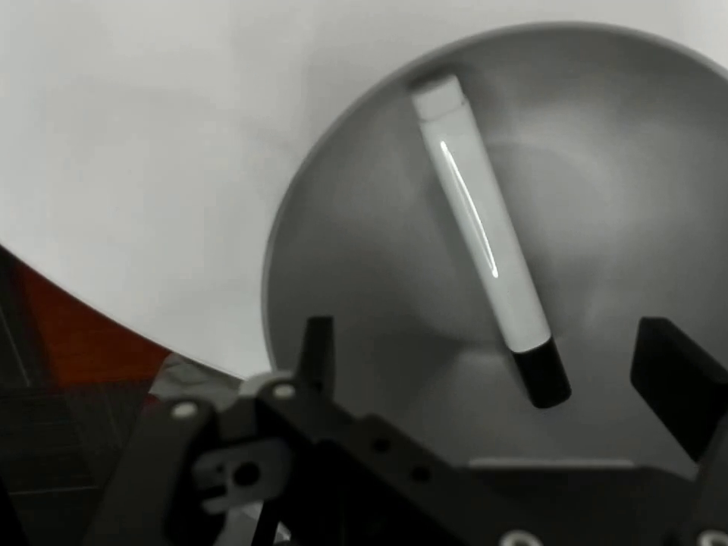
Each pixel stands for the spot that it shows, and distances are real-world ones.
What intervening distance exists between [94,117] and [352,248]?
0.115 metres

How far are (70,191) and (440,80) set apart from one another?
163mm

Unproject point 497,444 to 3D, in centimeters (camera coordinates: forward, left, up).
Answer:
(22.3, -5.4, -6.9)

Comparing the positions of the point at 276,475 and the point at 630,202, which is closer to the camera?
the point at 276,475

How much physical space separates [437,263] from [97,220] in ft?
0.471

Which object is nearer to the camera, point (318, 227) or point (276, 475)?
point (276, 475)

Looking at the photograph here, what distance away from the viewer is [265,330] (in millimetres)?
172

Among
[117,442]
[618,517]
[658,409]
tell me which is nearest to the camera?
[618,517]

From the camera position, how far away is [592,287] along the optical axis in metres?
0.234

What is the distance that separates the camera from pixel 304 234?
0.179m

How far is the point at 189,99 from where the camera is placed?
218 mm

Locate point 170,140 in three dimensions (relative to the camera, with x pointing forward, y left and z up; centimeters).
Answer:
(22.4, 7.7, 5.3)

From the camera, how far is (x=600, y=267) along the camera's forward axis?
230 millimetres

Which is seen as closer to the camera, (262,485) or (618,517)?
(618,517)

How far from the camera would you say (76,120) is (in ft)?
0.729

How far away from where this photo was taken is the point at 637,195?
217 millimetres

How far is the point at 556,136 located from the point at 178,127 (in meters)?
0.147

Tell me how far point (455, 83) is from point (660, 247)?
12.3 centimetres

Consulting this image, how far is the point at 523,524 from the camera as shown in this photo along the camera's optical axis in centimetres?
7.2

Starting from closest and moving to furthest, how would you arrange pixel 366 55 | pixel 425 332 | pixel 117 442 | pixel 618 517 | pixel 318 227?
pixel 618 517 < pixel 318 227 < pixel 366 55 < pixel 425 332 < pixel 117 442

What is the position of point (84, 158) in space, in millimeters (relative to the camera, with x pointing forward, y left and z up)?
(227, 112, 46)

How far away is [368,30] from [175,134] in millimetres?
86

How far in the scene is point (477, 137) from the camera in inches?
6.23
